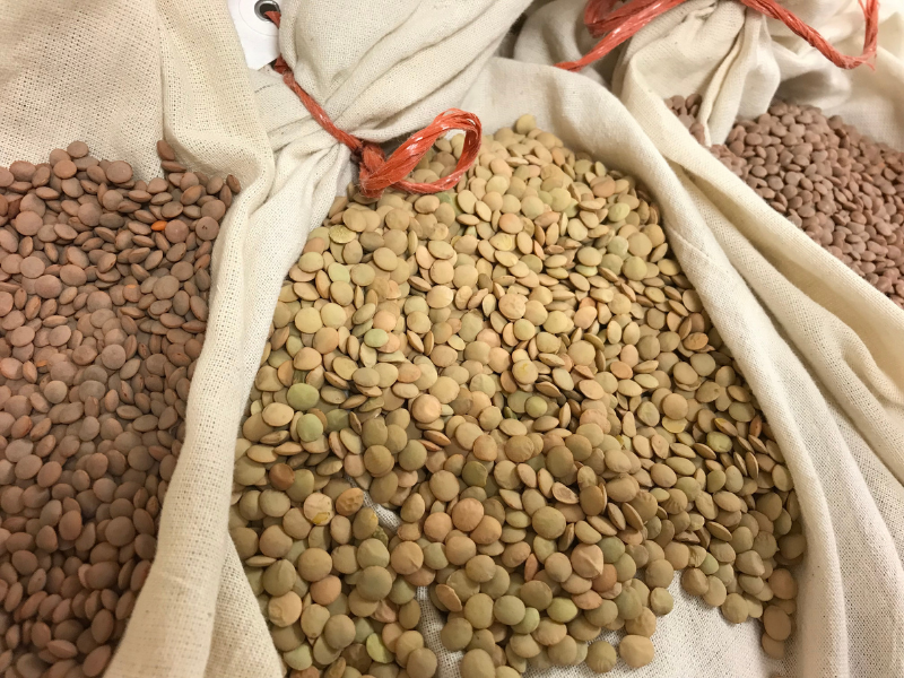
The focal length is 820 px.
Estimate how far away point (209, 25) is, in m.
0.18
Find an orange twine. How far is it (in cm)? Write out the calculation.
Position in the image: (405, 154)
Opposite edges: (274, 66), (463, 172)
Span in pixels = √((463 - 274)² + (172 - 66)²) = 217 px
Physical span ≈ 5.2 cm
Distance from the camera = focal length × physical span / span in pixels = 820 × 5.2 / 217 = 19.6 cm
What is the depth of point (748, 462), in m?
0.19
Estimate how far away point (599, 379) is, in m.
0.19
